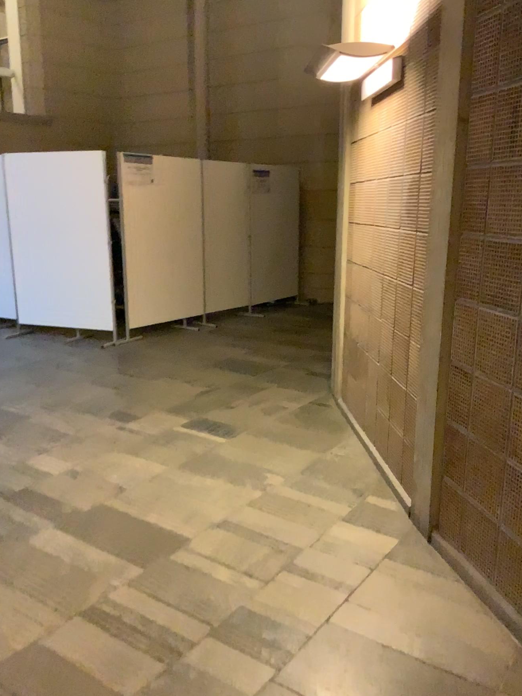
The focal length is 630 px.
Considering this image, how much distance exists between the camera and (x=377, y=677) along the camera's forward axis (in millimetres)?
1980

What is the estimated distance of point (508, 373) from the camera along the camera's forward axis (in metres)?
2.15

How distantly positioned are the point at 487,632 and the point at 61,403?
3.42m

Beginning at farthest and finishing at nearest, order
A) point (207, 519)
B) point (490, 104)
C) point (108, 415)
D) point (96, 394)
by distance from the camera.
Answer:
point (96, 394) → point (108, 415) → point (207, 519) → point (490, 104)

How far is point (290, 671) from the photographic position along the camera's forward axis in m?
2.01

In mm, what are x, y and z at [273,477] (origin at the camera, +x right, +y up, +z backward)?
(65, -704, -3426)

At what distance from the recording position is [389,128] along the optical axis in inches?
127

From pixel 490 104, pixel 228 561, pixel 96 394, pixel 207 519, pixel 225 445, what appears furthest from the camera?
pixel 96 394

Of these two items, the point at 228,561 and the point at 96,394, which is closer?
the point at 228,561

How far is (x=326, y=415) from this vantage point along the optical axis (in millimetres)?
4436

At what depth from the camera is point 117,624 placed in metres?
2.24

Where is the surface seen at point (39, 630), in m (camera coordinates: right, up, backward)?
(-0.77, -0.98, -2.21)

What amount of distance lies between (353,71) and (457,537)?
2275 millimetres

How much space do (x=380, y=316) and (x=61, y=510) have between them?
1.90 metres

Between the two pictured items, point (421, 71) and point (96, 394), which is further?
point (96, 394)

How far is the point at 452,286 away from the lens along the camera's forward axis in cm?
251

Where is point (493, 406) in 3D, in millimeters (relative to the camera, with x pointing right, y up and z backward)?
(832, -208, -2252)

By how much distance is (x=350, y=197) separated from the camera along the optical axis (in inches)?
156

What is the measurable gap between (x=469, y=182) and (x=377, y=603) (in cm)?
160

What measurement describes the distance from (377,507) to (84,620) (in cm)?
147

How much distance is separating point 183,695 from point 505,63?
7.38ft

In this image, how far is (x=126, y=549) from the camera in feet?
8.92

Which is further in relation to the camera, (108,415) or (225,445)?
(108,415)
